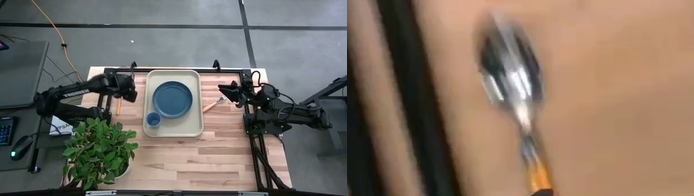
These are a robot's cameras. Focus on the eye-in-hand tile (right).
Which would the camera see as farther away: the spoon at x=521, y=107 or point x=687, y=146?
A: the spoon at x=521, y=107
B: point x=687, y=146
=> A
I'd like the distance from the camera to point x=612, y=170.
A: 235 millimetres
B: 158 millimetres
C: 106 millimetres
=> A
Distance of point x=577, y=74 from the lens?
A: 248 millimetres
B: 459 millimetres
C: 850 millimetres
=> A
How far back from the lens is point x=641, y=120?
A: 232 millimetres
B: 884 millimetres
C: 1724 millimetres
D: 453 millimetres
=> A
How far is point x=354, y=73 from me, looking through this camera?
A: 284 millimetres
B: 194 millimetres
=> A
